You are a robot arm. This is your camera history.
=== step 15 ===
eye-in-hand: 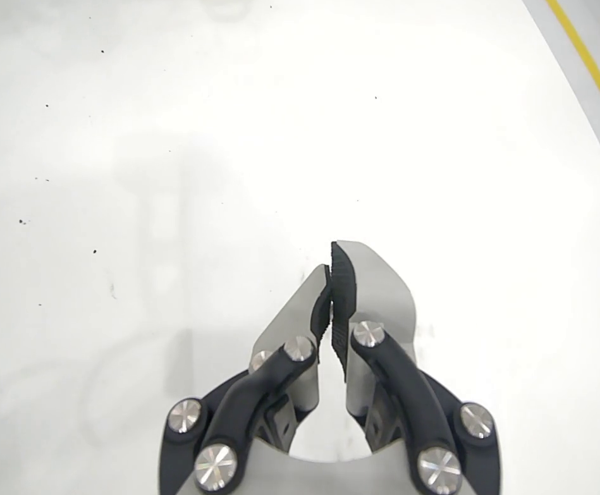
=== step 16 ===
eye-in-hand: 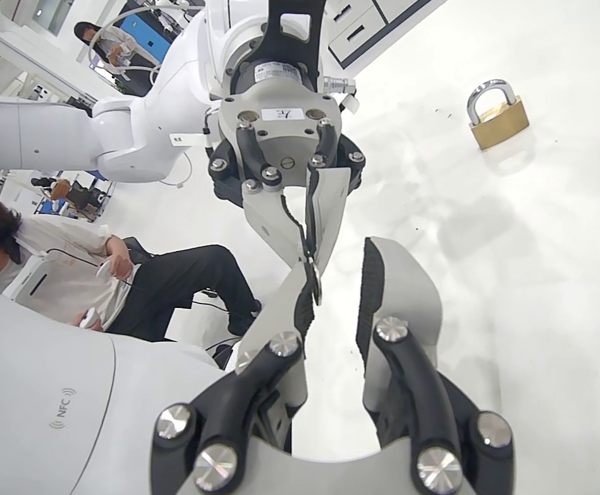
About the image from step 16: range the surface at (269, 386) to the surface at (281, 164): 14 cm
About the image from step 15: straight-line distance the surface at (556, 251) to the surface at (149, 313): 30 cm
